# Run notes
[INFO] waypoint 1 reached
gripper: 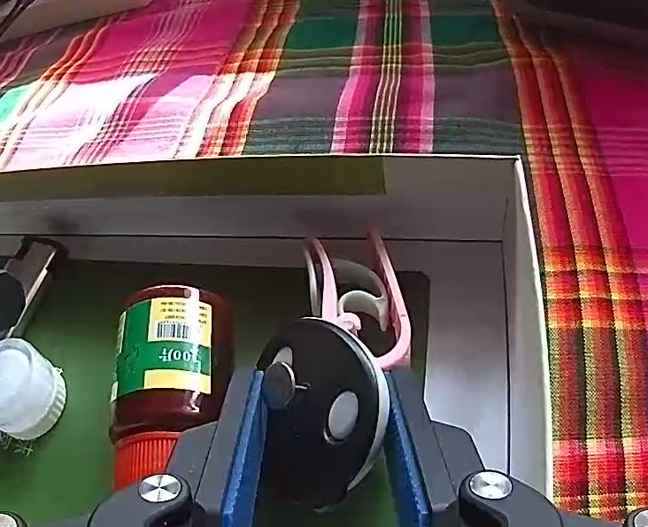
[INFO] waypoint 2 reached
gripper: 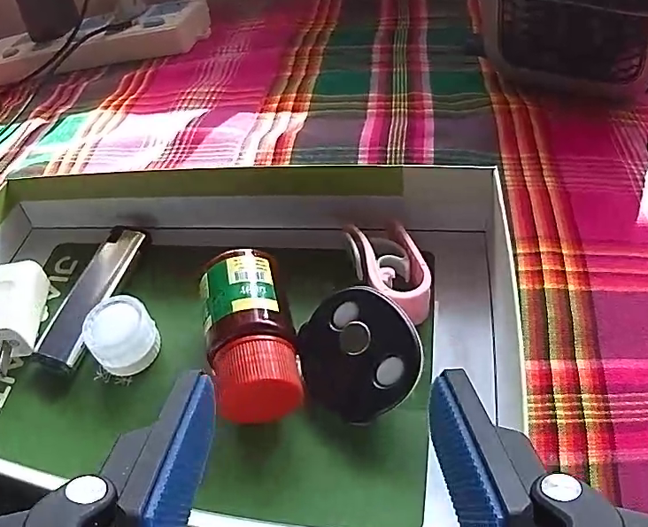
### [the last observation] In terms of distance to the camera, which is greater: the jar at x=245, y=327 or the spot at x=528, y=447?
The jar at x=245, y=327 is the more distant one.

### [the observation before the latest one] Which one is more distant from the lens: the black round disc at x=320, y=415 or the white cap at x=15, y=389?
Looks like the white cap.

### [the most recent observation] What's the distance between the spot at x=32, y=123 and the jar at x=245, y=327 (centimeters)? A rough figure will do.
I'd say 31 centimetres.

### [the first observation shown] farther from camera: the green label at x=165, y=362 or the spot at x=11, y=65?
The spot at x=11, y=65, by depth.

